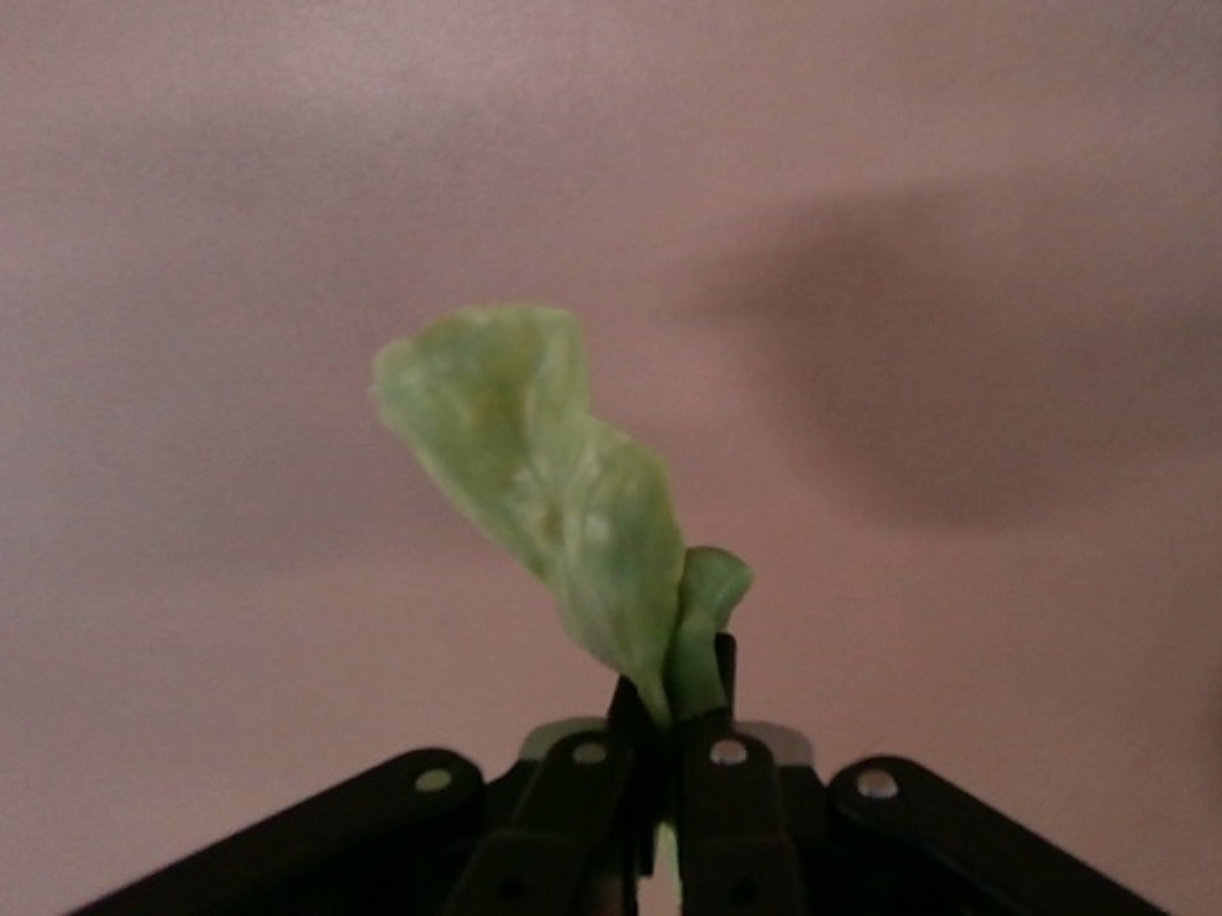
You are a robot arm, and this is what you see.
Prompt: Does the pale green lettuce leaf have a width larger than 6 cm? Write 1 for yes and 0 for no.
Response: 0

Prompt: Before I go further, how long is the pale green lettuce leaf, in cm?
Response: 6.4 cm

